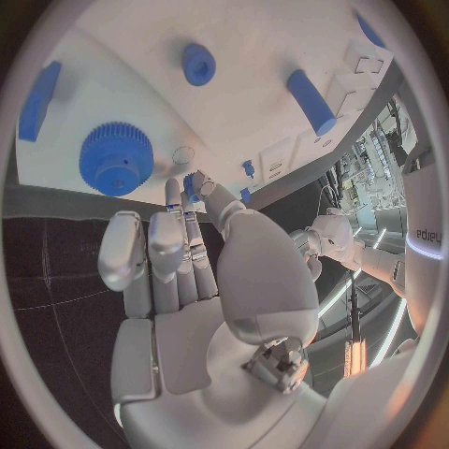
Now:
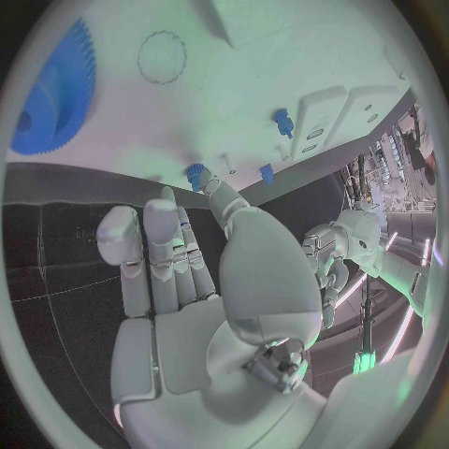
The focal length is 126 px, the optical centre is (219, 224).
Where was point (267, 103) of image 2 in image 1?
[237, 160]
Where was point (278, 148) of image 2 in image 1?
[250, 178]
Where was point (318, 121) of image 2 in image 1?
[275, 160]
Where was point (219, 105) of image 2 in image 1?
[208, 167]
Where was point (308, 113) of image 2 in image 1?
[264, 159]
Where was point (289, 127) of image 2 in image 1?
[251, 172]
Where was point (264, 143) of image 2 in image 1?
[239, 178]
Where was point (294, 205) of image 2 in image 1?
[277, 215]
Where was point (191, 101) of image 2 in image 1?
[194, 168]
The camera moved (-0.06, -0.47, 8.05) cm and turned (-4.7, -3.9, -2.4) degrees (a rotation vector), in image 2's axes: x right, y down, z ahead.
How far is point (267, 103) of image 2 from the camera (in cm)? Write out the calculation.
Match in image 1: (237, 160)
Lens distortion: too large to triangulate
Depth: about 8.2 cm
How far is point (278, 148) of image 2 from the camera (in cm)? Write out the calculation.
Match in image 1: (250, 178)
Lens distortion: too large to triangulate
Depth: about 15.4 cm
